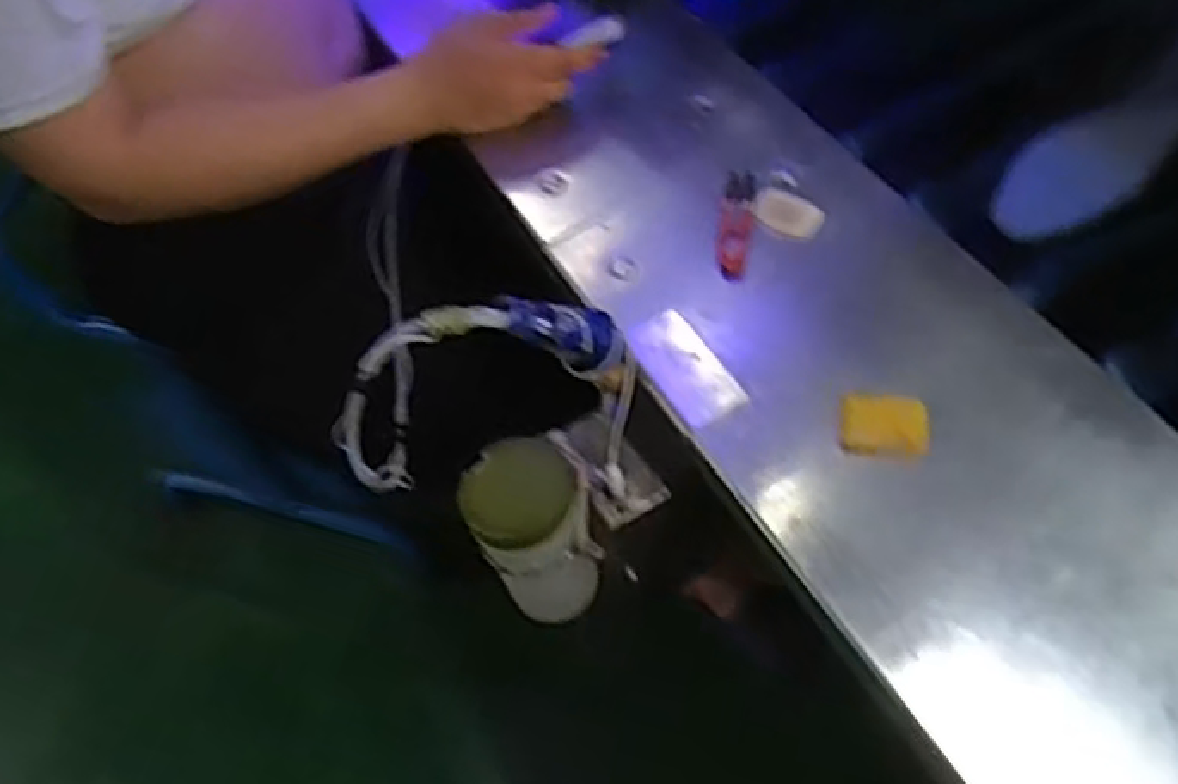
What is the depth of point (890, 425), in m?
0.609
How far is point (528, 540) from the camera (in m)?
0.668
